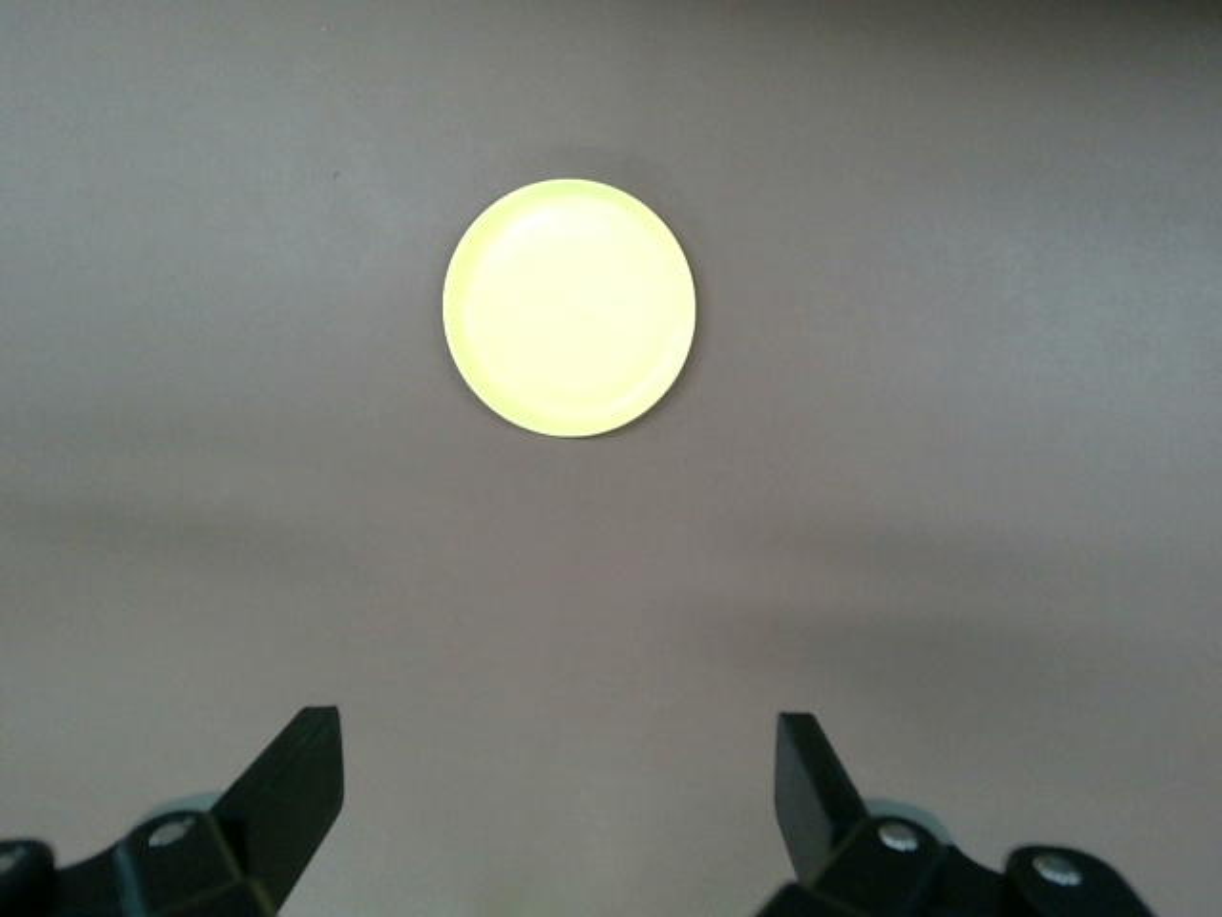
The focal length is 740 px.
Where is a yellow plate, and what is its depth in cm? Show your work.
Pixel: (569, 291)
Endpoints: (568, 180), (568, 436)
Apparent size = 436 − 180 = 256 px
Real size ≈ 18.8 cm
Depth = focal length × real size ÷ apparent size = 740 × 18.8 ÷ 256 = 54.3 cm
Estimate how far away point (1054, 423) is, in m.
0.562
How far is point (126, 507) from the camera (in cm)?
59.6
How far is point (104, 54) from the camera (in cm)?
53.8
